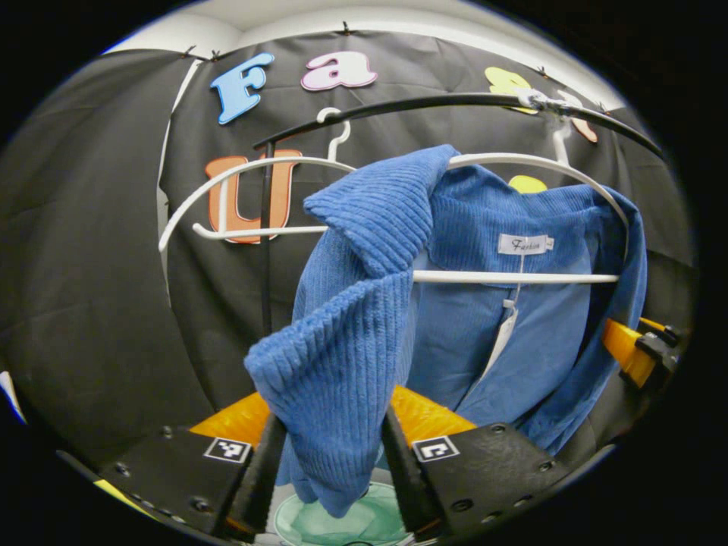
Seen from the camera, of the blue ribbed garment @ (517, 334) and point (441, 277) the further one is the blue ribbed garment @ (517, 334).
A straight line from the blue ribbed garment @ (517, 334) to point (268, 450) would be 20 cm long.
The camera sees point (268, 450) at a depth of 6 cm.
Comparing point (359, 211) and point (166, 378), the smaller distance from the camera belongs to point (359, 211).
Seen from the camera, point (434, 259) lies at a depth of 15 cm.
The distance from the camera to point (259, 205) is 57 cm.
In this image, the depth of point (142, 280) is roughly 49 cm.
